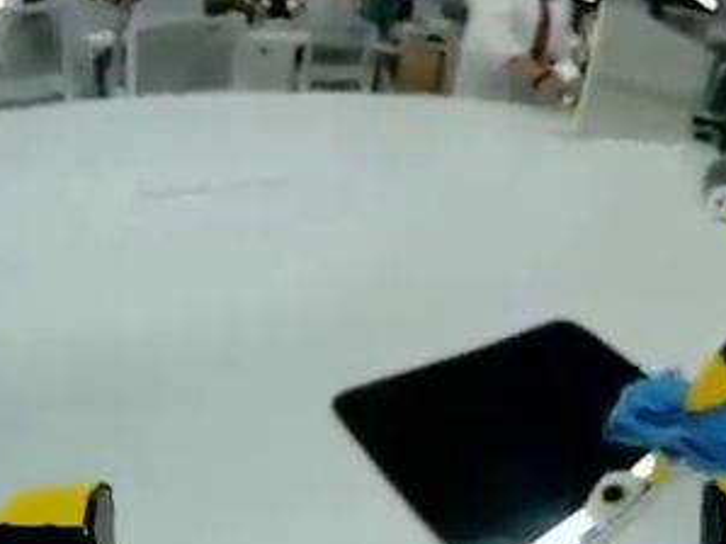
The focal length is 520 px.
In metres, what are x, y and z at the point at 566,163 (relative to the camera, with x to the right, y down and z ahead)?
(0.407, -0.215, 0.961)

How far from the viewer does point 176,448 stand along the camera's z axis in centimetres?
26.4

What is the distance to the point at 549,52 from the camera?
161.5 cm

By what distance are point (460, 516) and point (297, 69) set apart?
326.2cm

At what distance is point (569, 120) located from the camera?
1513 mm

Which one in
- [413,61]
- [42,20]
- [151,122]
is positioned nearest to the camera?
[151,122]

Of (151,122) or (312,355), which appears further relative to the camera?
(151,122)

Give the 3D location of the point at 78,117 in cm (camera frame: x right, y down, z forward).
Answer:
(-57.7, -30.4, 89.4)

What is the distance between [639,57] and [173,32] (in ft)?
5.56

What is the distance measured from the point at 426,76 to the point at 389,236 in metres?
3.93

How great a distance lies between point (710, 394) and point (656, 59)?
4.448 feet

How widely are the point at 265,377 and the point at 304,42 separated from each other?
3.30 metres

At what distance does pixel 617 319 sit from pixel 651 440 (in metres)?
0.17

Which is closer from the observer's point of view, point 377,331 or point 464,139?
point 377,331

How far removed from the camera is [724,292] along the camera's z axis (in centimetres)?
52.5

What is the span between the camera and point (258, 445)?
27.7 centimetres

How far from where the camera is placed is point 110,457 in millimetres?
249

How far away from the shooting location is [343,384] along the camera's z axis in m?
0.33

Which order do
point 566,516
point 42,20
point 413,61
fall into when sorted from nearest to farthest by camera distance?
point 566,516, point 42,20, point 413,61

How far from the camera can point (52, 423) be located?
25.9 cm

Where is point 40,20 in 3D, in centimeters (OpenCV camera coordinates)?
(-138.7, -104.2, 167.9)

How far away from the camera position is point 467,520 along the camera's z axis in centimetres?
23.8

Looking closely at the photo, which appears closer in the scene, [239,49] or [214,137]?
[214,137]
